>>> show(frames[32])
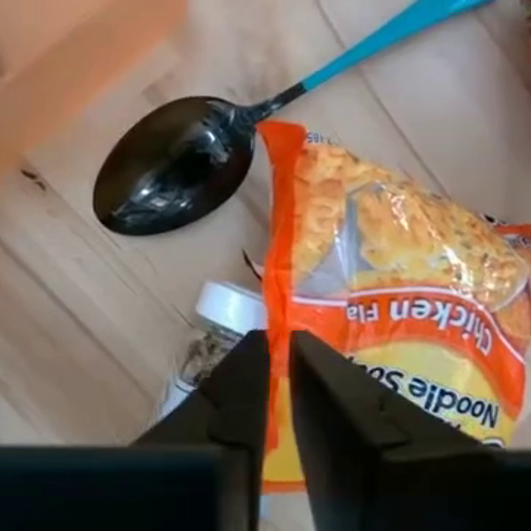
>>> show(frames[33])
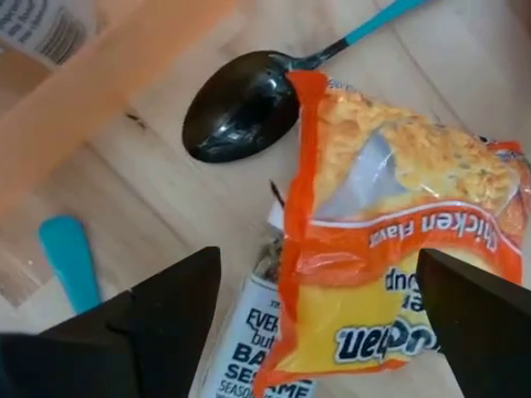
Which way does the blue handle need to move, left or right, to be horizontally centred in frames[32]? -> left
